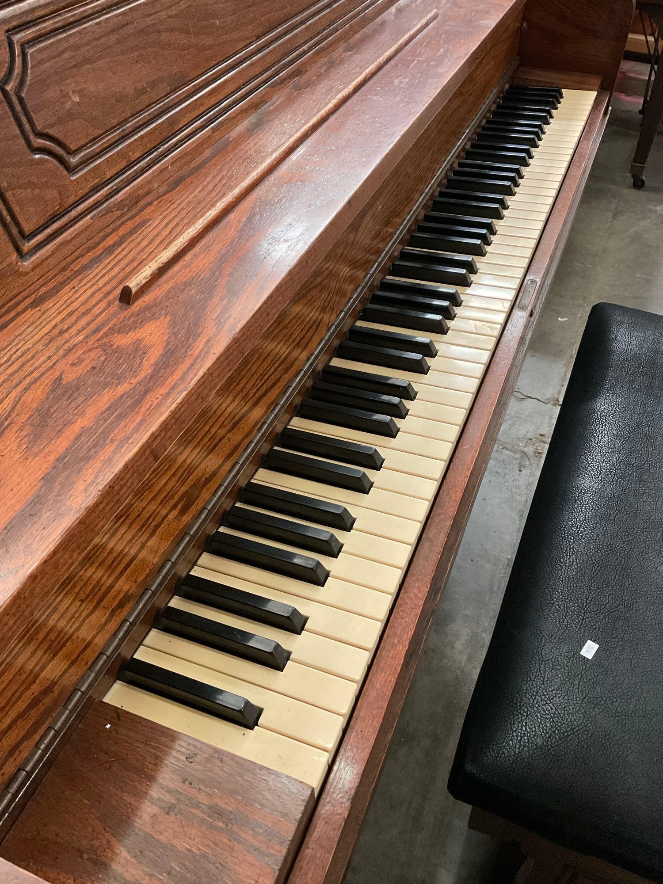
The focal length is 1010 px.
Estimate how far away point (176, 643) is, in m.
0.655
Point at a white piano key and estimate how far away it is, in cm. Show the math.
Pixel: (225, 734)
Endpoints: (108, 690), (326, 771)
Size in pixels = sqrt((326 - 108)^2 + (771 - 690)^2) = 233 px
Real size ≈ 14.1 cm
Depth = focal length * real size / size in pixels = 1010 * 14.1 / 233 = 61.1 cm
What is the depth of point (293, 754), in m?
0.601
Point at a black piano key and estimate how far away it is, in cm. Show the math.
Pixel: (192, 693)
Endpoints: (124, 666), (259, 718)
Size in pixels = sqrt((259 - 124)^2 + (718 - 666)^2) = 145 px
Real size ≈ 8.9 cm
Depth = focal length * real size / size in pixels = 1010 * 8.9 / 145 = 62.0 cm
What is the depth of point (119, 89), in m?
0.606
